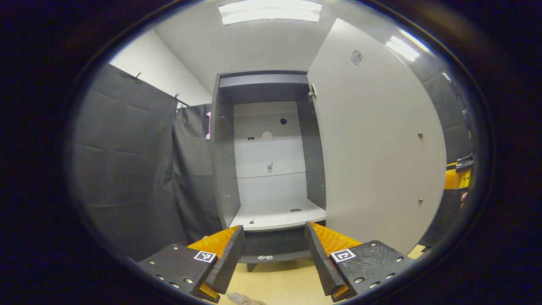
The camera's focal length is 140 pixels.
In terms of distance to the camera, which is greater: the surface at (347, 221) or the surface at (262, 102)? Answer: the surface at (262, 102)
What's farther from the viewpoint: the surface at (258, 123) or the dark cabinet? Answer: the surface at (258, 123)
Could you figure out which of the surface at (187, 74) and the surface at (343, 162) is farther away? Answer: the surface at (187, 74)
